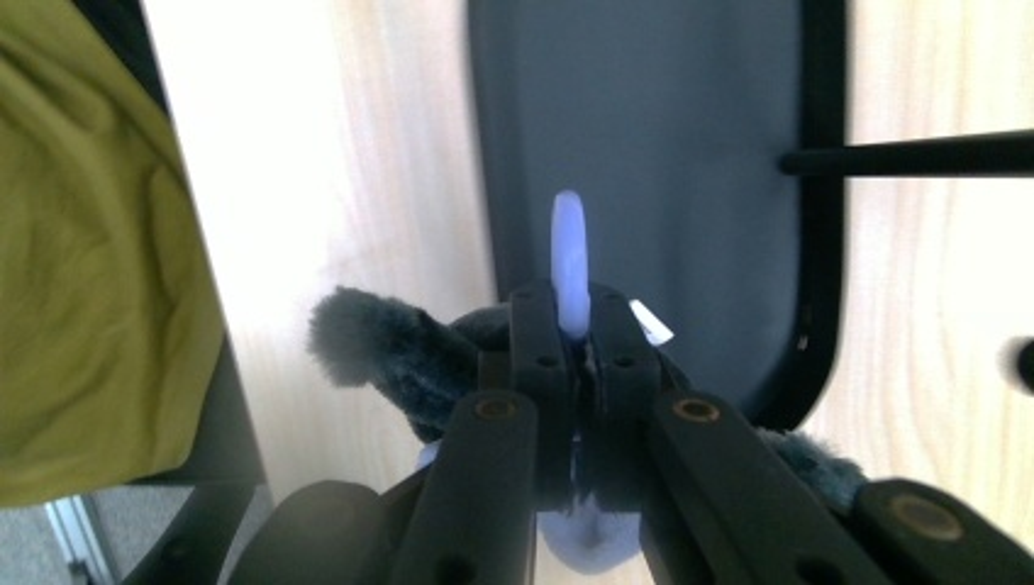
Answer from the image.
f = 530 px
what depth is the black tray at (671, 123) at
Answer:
24.7cm
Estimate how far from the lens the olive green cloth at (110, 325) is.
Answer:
32.1cm
